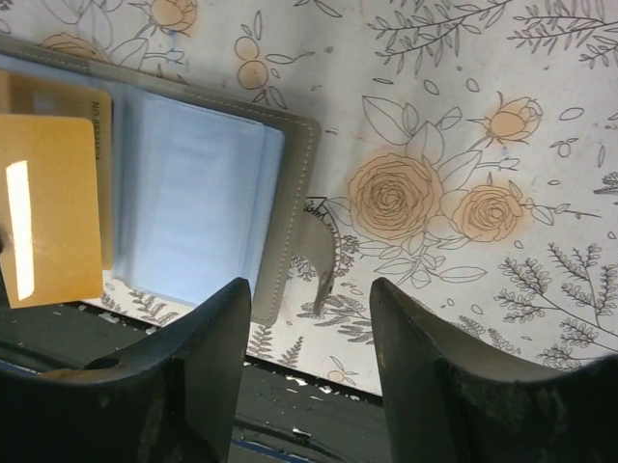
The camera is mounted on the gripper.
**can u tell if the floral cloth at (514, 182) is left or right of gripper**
That's right.

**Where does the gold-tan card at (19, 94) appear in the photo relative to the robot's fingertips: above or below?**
In the photo, the gold-tan card at (19, 94) is above the robot's fingertips.

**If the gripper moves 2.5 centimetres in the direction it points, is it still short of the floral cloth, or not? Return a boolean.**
true

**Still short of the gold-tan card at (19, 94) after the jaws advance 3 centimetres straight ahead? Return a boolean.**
true

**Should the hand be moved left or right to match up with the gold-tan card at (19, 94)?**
Hmm, left.

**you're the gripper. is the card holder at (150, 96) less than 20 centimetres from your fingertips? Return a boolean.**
true

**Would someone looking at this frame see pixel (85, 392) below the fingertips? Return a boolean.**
True.

